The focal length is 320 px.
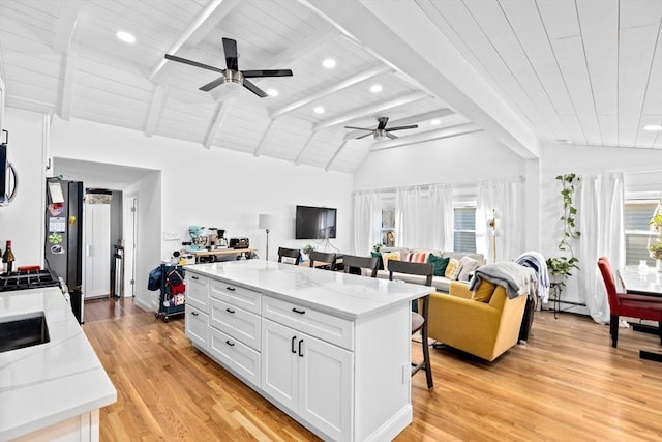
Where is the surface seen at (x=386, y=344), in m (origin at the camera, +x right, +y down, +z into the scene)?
(0.35, 0.77, 2.03)

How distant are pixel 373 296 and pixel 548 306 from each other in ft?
14.8

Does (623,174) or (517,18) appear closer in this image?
(517,18)

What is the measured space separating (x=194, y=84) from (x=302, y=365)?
3819mm

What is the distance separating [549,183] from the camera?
5.21m

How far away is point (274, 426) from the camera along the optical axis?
2.17 meters

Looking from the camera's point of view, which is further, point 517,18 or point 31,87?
point 31,87

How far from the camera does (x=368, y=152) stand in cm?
772

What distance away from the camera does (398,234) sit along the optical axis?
276 inches

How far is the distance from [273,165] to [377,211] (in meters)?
2.64

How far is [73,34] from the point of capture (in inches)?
129

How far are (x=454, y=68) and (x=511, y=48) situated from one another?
41 cm

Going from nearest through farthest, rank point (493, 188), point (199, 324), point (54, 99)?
point (199, 324) → point (54, 99) → point (493, 188)

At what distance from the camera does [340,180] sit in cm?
784

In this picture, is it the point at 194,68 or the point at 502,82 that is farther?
the point at 194,68

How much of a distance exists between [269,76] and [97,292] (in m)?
5.47

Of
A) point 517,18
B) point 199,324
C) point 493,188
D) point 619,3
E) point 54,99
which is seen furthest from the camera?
point 493,188

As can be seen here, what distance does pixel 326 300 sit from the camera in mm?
2023

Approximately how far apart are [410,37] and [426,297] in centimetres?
193

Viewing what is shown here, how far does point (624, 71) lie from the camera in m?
2.15

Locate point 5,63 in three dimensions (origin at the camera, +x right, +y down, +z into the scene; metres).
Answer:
(-3.41, -1.65, 3.38)

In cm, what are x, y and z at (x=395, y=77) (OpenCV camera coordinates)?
(84, -187, 419)

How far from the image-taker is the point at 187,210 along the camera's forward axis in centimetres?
525
